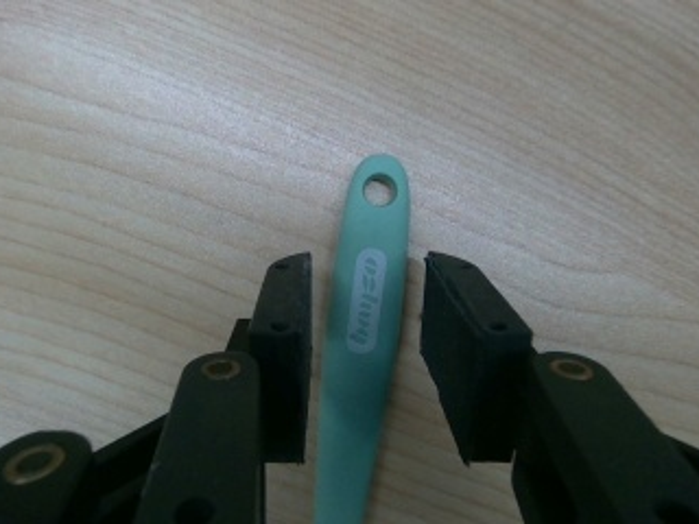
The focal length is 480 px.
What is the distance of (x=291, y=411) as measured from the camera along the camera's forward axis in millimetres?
75

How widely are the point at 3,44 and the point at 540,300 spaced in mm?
149

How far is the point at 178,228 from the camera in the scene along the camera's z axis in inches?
4.62

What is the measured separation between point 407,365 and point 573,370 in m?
0.054

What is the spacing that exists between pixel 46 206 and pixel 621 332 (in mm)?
149

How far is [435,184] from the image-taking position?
119 millimetres

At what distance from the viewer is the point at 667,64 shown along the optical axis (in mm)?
120

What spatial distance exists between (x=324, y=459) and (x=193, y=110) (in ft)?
0.296

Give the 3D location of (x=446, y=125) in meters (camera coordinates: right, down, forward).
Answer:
(0.024, -0.034, 0.119)

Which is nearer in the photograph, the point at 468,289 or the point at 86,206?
the point at 468,289

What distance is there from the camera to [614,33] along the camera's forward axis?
0.390ft

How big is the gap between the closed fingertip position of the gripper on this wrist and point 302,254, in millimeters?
17

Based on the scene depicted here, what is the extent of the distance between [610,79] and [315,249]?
0.277 ft

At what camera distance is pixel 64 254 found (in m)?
0.117

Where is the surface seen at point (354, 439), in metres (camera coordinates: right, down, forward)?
(0.001, 0.043, 0.114)

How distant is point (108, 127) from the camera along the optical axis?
116 mm

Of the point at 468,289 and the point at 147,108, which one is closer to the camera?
the point at 468,289

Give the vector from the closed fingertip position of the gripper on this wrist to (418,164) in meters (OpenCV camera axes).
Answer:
(0.013, -0.031, 0.006)

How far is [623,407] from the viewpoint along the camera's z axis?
63mm

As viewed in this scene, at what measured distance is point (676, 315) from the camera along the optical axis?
0.402ft

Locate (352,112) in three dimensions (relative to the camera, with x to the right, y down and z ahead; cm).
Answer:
(0.1, -3.7, 11.8)

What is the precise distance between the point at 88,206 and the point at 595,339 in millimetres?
132

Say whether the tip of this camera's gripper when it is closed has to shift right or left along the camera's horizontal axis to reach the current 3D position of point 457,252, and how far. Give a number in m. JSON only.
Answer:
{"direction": "right", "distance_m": 0.023}

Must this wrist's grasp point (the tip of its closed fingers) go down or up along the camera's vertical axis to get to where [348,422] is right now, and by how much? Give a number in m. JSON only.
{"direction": "down", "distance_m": 0.032}
